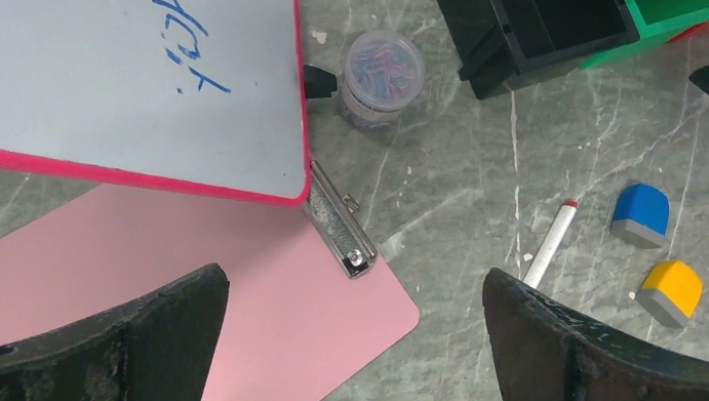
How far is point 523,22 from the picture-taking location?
0.422 m

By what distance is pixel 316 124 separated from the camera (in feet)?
1.198

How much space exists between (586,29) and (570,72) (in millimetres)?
53

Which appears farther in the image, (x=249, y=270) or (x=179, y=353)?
(x=249, y=270)

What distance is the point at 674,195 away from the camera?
42.5 centimetres

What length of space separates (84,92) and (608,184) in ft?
1.377

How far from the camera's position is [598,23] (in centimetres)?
36.8

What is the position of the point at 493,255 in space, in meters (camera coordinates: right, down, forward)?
(0.119, 0.048, 0.374)

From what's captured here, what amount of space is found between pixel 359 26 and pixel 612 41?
204mm

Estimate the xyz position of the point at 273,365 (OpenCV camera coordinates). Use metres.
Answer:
(-0.059, 0.121, 0.322)

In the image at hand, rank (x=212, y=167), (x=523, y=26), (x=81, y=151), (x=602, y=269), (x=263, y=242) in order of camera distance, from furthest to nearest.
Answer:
1. (x=523, y=26)
2. (x=602, y=269)
3. (x=263, y=242)
4. (x=212, y=167)
5. (x=81, y=151)

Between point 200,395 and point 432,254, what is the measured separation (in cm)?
26.2

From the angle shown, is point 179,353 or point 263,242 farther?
point 263,242

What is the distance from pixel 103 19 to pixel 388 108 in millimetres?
187

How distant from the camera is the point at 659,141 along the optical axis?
17.08 inches

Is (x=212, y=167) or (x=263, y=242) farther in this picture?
(x=263, y=242)

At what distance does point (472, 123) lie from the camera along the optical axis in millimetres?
394

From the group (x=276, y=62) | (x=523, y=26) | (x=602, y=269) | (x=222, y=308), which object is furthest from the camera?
(x=523, y=26)

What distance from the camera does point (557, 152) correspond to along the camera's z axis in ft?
1.334

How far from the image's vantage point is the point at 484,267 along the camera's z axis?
0.371m

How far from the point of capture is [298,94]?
1.092 ft

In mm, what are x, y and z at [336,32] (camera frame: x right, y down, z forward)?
(-15, -143, 384)

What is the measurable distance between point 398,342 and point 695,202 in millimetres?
338
